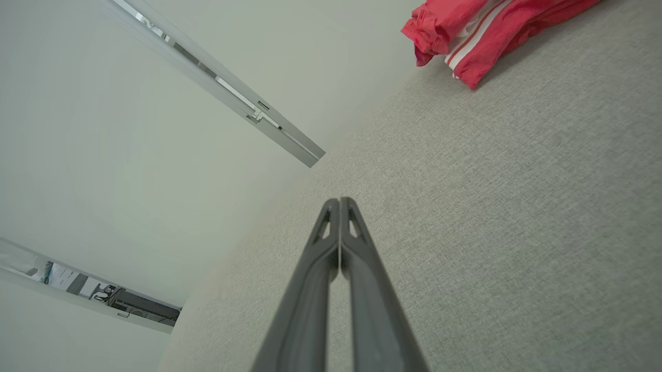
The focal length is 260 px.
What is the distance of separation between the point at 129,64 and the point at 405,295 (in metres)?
0.84

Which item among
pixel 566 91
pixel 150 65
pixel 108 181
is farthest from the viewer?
pixel 108 181

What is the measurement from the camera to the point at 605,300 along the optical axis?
0.392 feet

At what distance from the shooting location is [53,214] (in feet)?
2.83

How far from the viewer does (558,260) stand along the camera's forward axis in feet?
0.47

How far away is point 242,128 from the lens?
765mm

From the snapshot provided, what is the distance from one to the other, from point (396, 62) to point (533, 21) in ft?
1.63

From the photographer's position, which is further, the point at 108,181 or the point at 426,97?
the point at 108,181

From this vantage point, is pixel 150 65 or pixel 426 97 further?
pixel 150 65

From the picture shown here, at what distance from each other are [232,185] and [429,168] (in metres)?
0.75

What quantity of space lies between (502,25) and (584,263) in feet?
0.69

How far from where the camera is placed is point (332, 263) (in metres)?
0.08

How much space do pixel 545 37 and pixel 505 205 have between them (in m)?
0.19

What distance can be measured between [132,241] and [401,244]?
1113 millimetres

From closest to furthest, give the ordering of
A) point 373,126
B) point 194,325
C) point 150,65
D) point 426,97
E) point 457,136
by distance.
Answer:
point 457,136 → point 426,97 → point 373,126 → point 194,325 → point 150,65

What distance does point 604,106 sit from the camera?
0.535 ft

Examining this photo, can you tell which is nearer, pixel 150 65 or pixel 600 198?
pixel 600 198

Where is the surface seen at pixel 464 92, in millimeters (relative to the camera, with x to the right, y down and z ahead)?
(147, -101, 276)

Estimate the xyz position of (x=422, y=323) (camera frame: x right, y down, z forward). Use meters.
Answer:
(0.065, 0.098, 0.178)

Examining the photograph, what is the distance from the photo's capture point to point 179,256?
1.02 meters

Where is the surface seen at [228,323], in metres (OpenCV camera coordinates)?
(-0.149, 0.205, 0.373)

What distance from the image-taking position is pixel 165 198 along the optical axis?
87.1 cm

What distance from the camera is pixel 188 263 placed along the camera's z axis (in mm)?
1048
